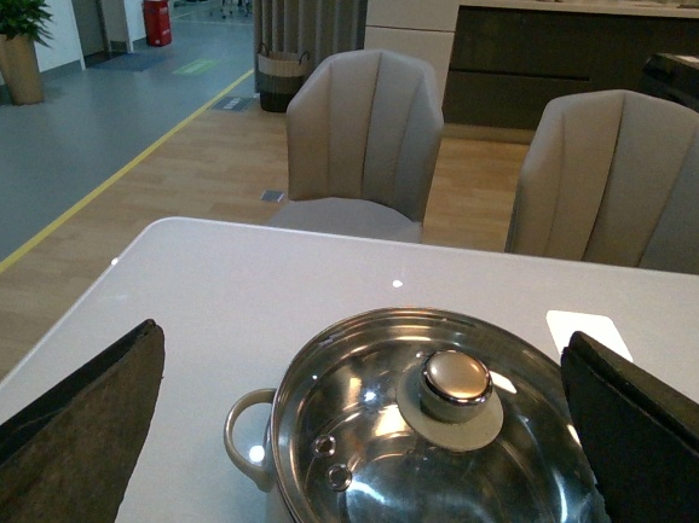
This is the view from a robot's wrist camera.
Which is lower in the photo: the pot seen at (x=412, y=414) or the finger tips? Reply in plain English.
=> The pot seen at (x=412, y=414) is lower in the photo.
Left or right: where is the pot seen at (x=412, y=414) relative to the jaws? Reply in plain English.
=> To grasp the pot seen at (x=412, y=414), the jaws have to slide right.
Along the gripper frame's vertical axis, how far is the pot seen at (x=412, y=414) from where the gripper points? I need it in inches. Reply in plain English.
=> In the end effector's frame, the vertical correction needed to align with the pot seen at (x=412, y=414) is 7 inches down.
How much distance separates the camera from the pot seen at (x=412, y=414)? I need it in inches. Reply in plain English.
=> From the viewpoint of this photo, the pot seen at (x=412, y=414) is 12 inches away.
